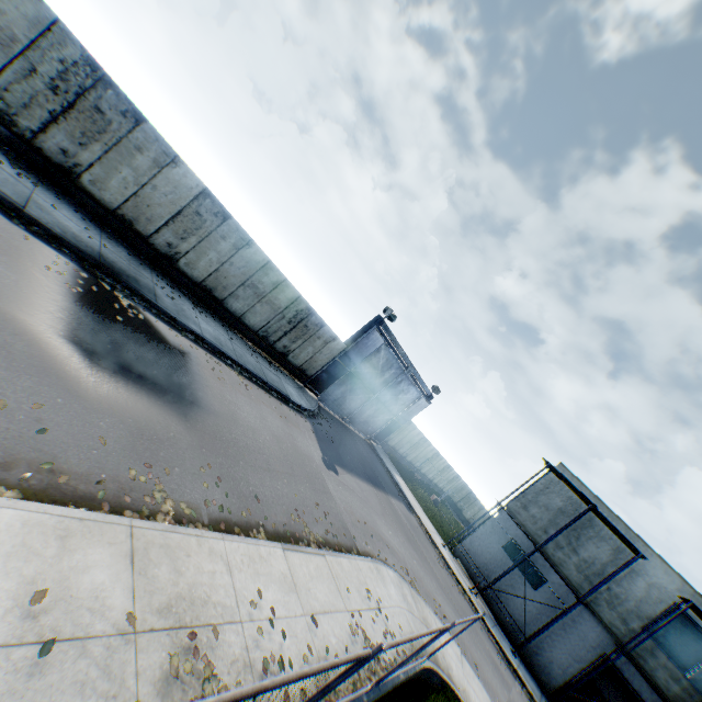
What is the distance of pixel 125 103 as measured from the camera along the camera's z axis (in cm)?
1016

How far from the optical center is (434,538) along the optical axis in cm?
2286

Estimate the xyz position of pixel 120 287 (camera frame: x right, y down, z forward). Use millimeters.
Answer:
(-6650, -1817, 10109)

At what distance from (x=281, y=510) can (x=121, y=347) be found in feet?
18.5

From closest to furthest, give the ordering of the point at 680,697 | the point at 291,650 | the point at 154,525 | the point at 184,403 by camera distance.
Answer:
the point at 154,525
the point at 291,650
the point at 184,403
the point at 680,697

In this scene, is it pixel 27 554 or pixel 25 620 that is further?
pixel 27 554

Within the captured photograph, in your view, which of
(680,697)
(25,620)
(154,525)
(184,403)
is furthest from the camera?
(680,697)

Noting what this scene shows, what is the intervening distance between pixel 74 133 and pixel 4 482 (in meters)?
10.4

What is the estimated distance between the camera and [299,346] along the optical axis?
18828mm

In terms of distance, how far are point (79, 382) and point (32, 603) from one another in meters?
3.90

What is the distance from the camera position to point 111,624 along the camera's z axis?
3.96 metres

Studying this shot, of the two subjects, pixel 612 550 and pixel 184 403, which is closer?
pixel 184 403

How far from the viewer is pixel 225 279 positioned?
1470cm

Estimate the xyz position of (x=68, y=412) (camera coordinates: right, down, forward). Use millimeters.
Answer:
(-4567, 1002, 5676)

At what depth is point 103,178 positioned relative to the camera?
1093cm

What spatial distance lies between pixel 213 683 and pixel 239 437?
238 inches

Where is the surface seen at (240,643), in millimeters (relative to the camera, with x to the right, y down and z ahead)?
(-1634, 4333, 5203)

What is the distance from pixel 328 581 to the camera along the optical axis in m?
8.39

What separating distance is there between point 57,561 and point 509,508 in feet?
89.7

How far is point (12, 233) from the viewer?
7645 millimetres

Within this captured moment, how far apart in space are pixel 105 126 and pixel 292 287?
8.40 meters

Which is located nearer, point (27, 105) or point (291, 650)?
point (291, 650)

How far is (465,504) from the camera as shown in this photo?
46906 mm
